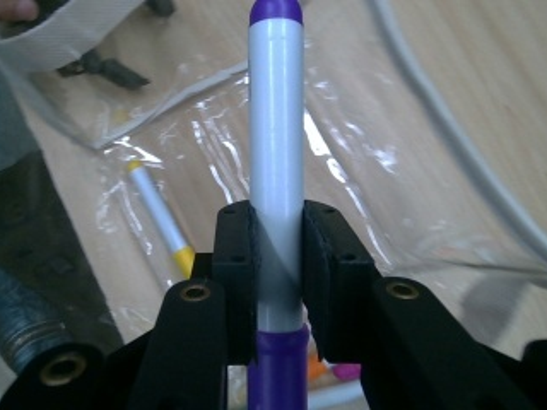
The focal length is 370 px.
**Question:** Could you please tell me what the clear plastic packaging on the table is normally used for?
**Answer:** It is normally used to hold and protect items.

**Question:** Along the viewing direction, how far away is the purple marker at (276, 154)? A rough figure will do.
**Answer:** 103 millimetres

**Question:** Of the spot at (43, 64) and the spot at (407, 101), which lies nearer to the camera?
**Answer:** the spot at (43, 64)

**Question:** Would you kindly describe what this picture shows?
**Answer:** A black gripper holds a white marker with purple ends above a light wooden table, where clear plastic, a yellow-and-white marker and a pale cable can be seen.

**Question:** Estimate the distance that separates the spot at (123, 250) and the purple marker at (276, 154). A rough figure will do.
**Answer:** 252 millimetres

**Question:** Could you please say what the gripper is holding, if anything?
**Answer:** A white marker with purple ends

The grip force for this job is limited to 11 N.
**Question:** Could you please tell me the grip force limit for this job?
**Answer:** 11 N

